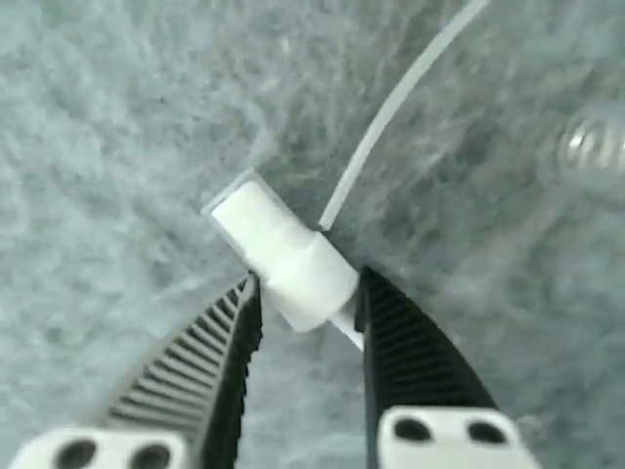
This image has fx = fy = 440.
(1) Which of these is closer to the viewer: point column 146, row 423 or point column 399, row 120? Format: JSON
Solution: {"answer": "point column 146, row 423"}
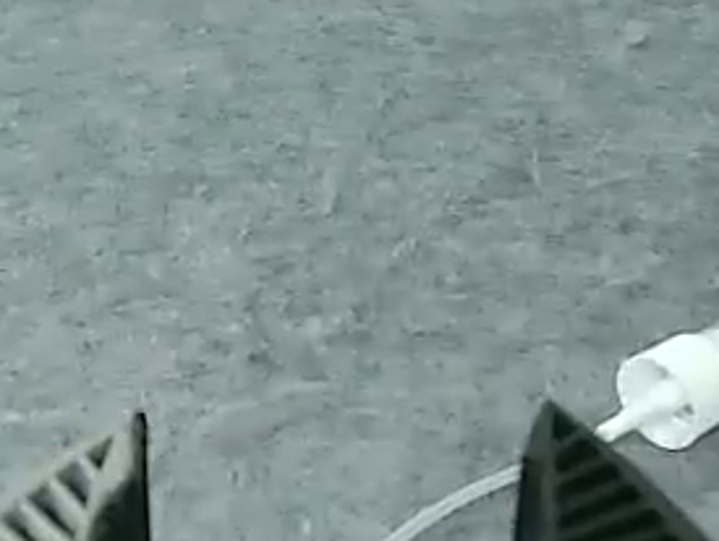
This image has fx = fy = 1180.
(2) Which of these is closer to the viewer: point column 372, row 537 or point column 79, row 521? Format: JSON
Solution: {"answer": "point column 79, row 521"}
